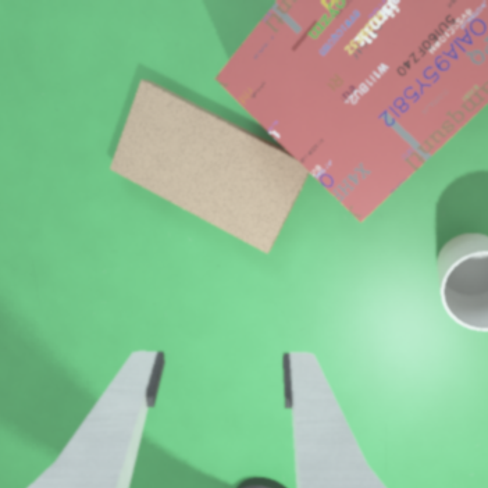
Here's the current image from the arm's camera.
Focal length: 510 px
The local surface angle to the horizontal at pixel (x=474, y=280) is 0 deg.
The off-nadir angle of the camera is 21 deg.
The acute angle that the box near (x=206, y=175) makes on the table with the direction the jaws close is 25 deg.
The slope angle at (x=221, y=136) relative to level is 0 deg.
